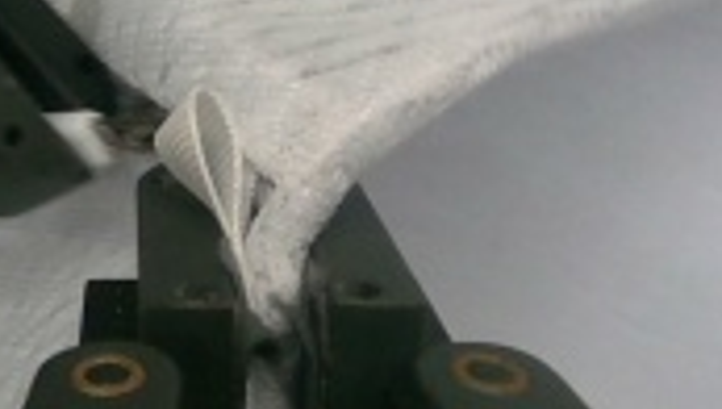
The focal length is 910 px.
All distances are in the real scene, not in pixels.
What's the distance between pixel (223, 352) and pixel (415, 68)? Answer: Approximately 42 millimetres
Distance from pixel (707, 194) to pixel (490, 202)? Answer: Approximately 35 millimetres
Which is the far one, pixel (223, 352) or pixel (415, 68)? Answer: Pixel (415, 68)
